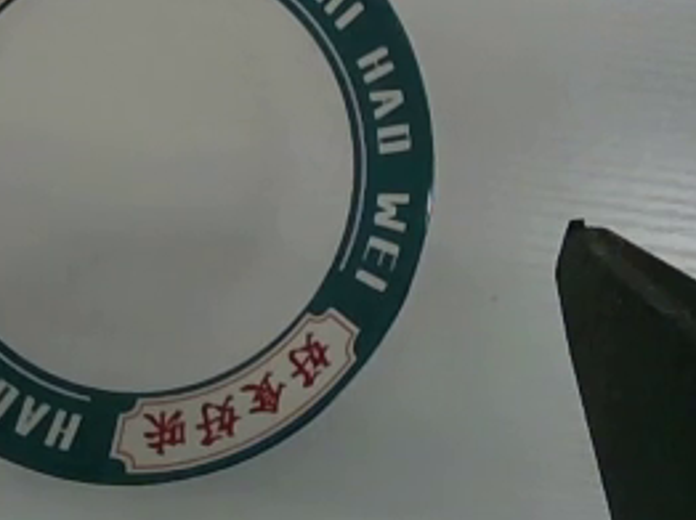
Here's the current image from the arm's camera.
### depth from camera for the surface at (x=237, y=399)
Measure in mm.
303

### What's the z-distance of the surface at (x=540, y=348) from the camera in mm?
300

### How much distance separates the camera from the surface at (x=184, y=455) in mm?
300

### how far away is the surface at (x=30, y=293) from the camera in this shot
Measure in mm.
315

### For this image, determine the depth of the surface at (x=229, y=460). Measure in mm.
296

